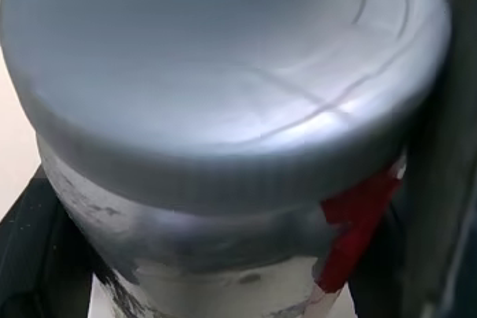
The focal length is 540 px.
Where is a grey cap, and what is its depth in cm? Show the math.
Location: (225, 37)
Opposite edges: (5, 61), (449, 21)
Size in pixels = sqrt((449 - 5)^2 + (61 - 21)^2) = 446 px
Real size ≈ 5.4 cm
Depth = focal length * real size / size in pixels = 540 * 5.4 / 446 = 6.5 cm
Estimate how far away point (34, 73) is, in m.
0.063
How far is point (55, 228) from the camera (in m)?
0.091
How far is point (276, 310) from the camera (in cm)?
9.0
